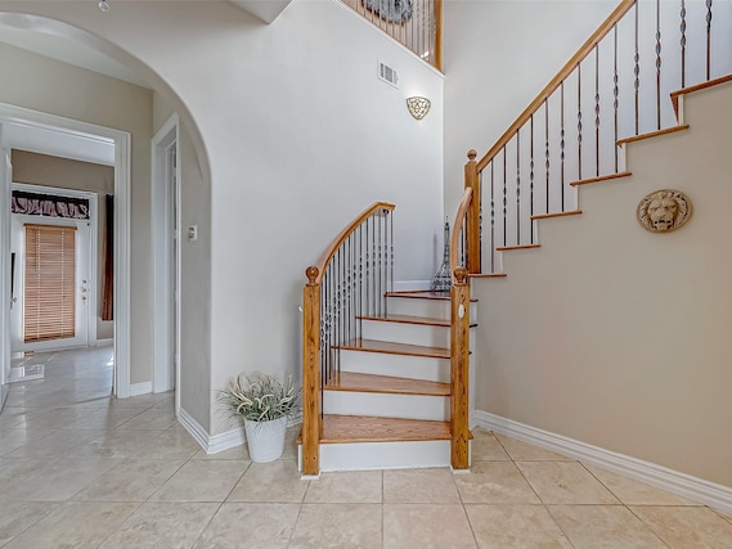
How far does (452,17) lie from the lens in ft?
14.3

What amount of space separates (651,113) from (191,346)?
403 cm

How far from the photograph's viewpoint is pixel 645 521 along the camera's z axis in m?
1.82

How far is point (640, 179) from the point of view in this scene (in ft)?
7.16

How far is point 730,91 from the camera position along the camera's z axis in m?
1.91

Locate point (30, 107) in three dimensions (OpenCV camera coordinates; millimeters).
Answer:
(-2791, -1387, 3011)

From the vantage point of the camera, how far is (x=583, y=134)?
11.3 feet

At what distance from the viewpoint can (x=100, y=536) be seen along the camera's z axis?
1608 mm

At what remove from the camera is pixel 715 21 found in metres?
2.88

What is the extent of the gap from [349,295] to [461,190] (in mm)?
1941

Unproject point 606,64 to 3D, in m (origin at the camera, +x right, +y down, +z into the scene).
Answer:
(2.06, -1.80, 3.33)

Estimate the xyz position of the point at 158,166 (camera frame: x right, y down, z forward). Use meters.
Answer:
(-2.03, -1.06, 3.61)

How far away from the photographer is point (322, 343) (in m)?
2.63

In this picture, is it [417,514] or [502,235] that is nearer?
[417,514]

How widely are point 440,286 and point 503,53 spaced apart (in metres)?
2.50

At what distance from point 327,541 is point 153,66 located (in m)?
2.66

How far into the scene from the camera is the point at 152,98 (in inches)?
144

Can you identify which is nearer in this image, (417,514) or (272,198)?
(417,514)

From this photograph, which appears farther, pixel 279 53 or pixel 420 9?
pixel 420 9

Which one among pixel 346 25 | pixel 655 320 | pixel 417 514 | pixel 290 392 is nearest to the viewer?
pixel 417 514

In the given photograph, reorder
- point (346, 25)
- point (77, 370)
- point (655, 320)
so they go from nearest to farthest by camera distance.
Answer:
point (655, 320) < point (346, 25) < point (77, 370)

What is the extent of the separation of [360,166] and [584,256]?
76.4 inches

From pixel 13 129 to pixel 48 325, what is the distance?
2.99 m
